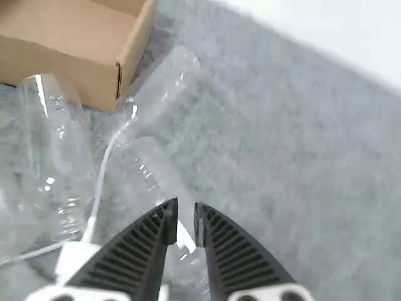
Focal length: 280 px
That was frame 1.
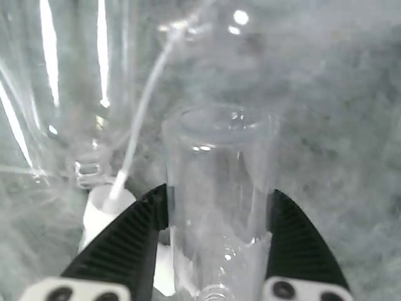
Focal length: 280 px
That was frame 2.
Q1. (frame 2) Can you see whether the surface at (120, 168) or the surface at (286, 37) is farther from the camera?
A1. surface at (120, 168)

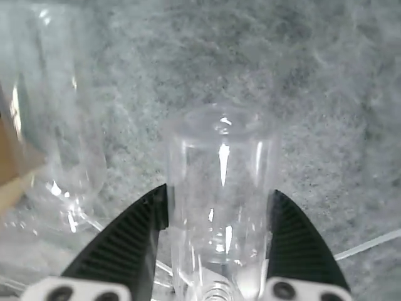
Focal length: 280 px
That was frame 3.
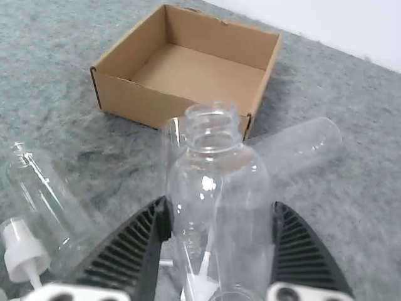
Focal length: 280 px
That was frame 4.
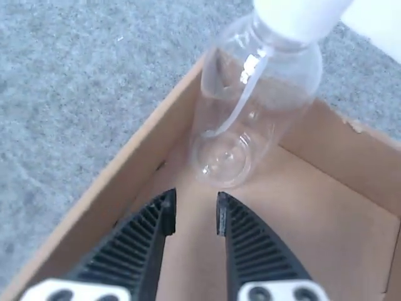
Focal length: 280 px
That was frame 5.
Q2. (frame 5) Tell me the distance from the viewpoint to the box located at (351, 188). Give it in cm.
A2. 17.9

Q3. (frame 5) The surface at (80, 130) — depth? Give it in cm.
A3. 16.7

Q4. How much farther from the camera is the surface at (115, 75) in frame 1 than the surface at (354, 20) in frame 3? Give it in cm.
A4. 7.6

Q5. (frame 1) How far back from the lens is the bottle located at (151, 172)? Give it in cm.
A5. 21.8

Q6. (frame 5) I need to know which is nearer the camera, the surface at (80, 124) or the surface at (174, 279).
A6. surface at (174, 279)

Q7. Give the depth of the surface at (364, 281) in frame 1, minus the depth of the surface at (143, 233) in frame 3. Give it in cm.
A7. 13.3

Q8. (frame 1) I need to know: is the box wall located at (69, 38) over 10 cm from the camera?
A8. Yes.

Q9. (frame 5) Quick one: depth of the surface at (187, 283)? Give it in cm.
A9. 14.3

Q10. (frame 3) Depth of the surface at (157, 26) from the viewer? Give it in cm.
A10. 14.3

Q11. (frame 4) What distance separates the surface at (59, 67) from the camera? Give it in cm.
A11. 32.2

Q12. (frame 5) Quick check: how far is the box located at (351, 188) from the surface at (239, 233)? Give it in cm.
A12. 10.9

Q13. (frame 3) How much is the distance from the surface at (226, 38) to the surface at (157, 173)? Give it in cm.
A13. 8.4

